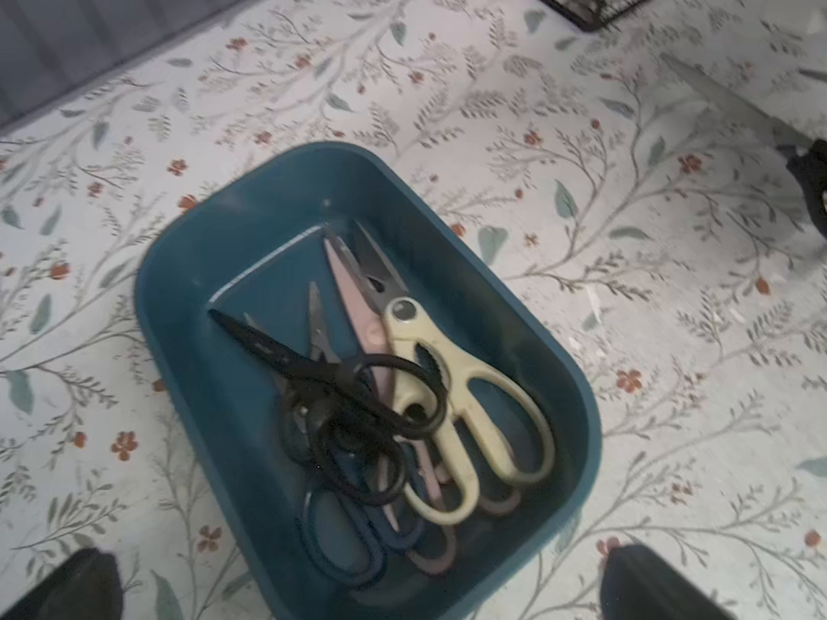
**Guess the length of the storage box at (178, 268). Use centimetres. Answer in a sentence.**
The length of the storage box at (178, 268) is about 24.5 centimetres.

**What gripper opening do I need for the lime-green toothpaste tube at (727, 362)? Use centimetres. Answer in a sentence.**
I can't tell, because I don't see any lime-green toothpaste tube.

